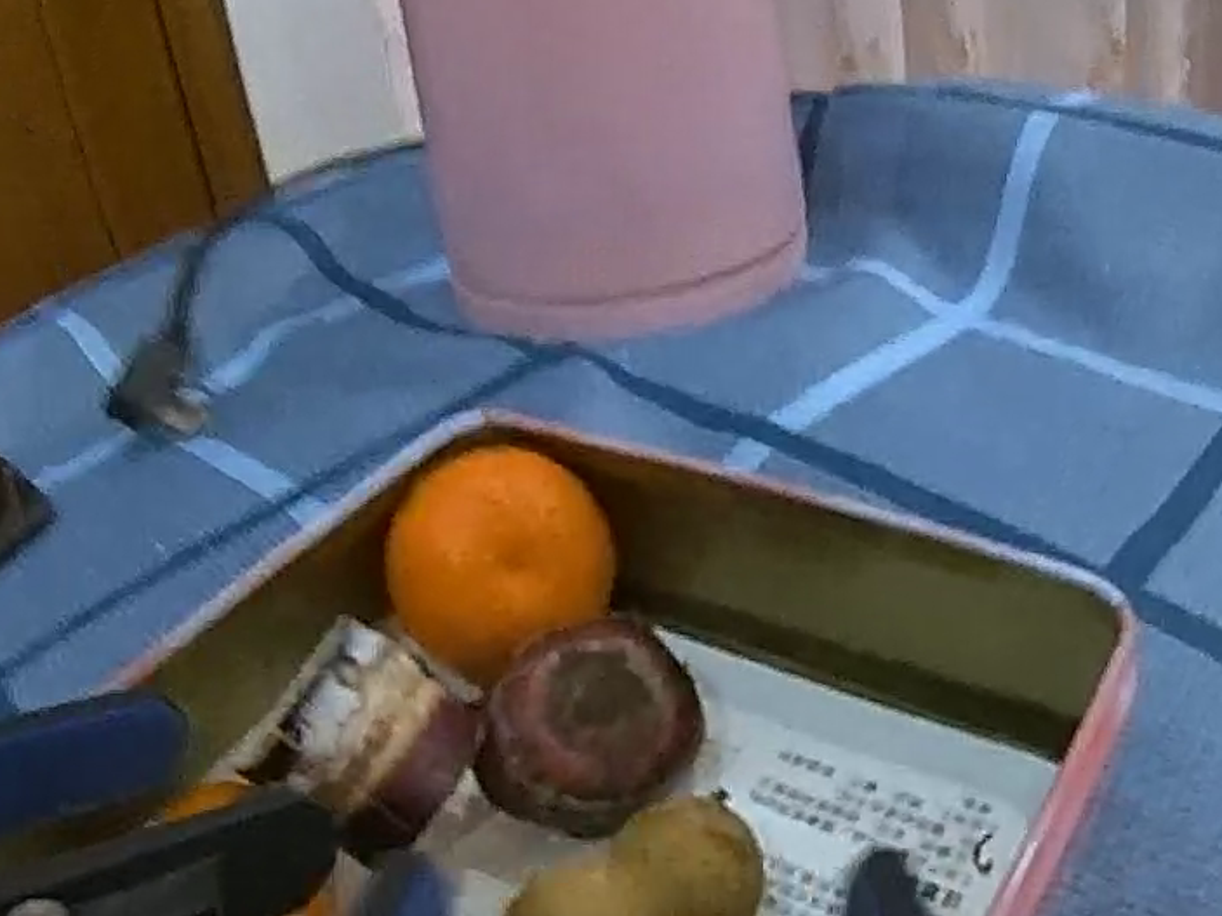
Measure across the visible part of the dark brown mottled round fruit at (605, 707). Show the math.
Physical size ~ 4.1 cm
Opposite edges: (504, 809), (664, 649)
Size in the image = sqrt((664 - 504)**2 + (809 - 649)**2) = 226 px
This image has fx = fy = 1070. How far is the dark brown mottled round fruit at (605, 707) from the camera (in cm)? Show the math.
Depth = focal length * physical size / size in the image = 1070 * 4.1 / 226 = 19.4 cm
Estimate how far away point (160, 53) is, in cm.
85.7
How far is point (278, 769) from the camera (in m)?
0.166
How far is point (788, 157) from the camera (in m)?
0.356
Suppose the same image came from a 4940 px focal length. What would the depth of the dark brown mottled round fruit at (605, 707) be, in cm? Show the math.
Depth = focal length * physical size / size in the image = 4940 * 4.1 / 226 = 89.6 cm
